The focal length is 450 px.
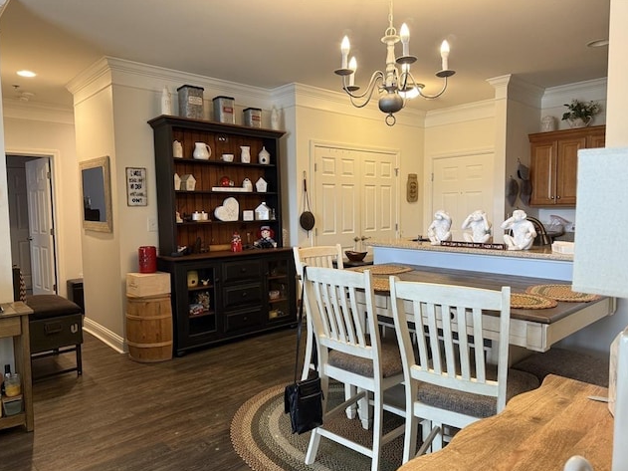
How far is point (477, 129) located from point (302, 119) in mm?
2413

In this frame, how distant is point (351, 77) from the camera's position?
112 inches

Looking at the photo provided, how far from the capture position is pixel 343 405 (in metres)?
2.42

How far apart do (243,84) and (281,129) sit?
62 cm

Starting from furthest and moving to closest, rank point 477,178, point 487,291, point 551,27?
point 477,178 → point 551,27 → point 487,291

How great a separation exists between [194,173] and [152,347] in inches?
66.6

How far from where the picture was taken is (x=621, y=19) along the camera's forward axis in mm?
1802

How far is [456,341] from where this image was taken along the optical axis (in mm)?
2413

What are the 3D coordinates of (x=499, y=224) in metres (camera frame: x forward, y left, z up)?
(4.86, -2.01, 0.12)

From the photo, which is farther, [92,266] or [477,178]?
[477,178]

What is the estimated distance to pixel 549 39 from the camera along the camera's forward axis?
3.55 meters

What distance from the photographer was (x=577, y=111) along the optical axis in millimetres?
4678

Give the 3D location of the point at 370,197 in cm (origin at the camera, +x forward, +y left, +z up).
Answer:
(576, -73, 49)

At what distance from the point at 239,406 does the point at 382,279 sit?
50.5 inches

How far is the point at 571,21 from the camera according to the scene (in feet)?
10.5

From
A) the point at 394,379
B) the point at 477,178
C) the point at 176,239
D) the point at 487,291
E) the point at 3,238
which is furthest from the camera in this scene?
the point at 477,178

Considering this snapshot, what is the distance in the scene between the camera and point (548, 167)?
492 cm

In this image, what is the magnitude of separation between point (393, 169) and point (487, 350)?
158 inches

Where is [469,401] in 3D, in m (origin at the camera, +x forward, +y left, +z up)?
(1.79, -0.62, -0.67)

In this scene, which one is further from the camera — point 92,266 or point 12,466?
point 92,266

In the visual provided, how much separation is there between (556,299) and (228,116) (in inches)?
134

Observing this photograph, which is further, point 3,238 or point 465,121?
point 465,121

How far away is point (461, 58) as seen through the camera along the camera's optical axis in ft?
13.1
